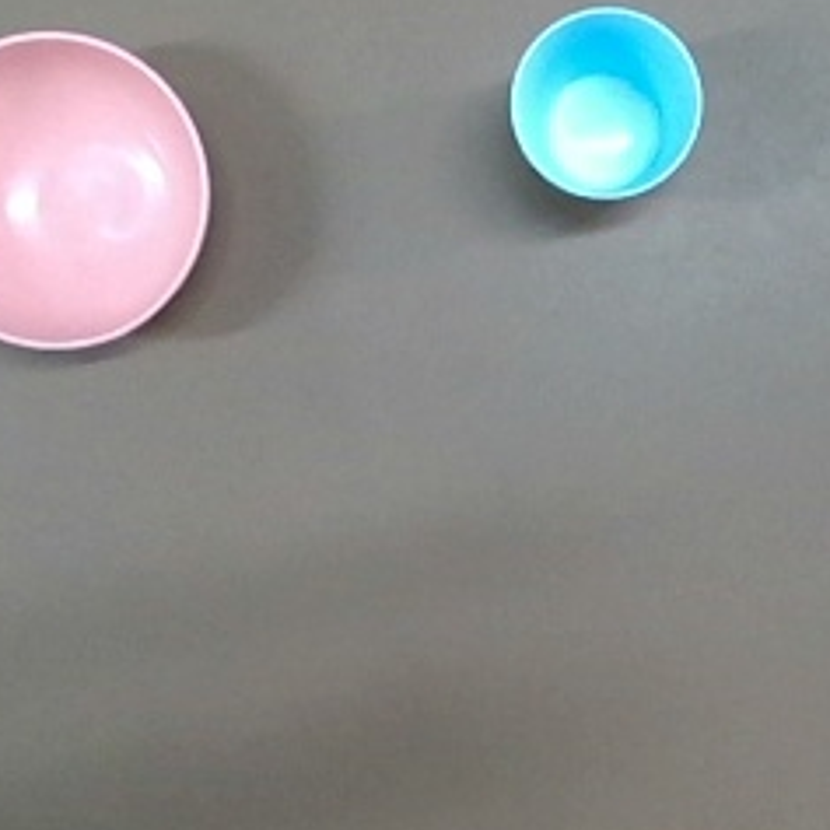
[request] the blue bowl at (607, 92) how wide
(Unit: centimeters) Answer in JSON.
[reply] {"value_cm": 8.1}
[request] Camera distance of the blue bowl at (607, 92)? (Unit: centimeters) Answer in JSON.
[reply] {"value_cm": 60.9}
